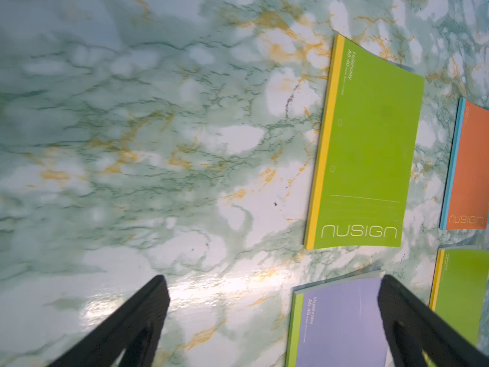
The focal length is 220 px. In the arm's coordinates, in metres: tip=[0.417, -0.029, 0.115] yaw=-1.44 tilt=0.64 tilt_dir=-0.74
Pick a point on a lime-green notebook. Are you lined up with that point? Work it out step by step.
Lime-green notebook: pixel (374, 98)
Going straight down, the gripper lands at: (208, 220)
Error right in the picture ≈ 0.196 m
Error up in the picture ≈ 0.110 m
Picture right, in the arm's axes = (cos(yaw), sin(yaw)) = (cos(-1.44), sin(-1.44)) = (0.130, -0.991)
Picture up, in the arm's axes = (-sin(yaw), cos(yaw)) = (0.991, 0.130)
Move = error right × picture right + error up × picture up = 0.196 × (0.130, -0.991) + 0.110 × (0.991, 0.130) = (0.134, -0.180) m
Target = tip + move = (0.417, -0.029) + (0.134, -0.180) = (0.551, -0.209) m
Length of the move = √(0.134² + (-0.180)²) = 0.224 m
Lined up (within 0.02 m)? 0.224 ≥ 0.02, so no
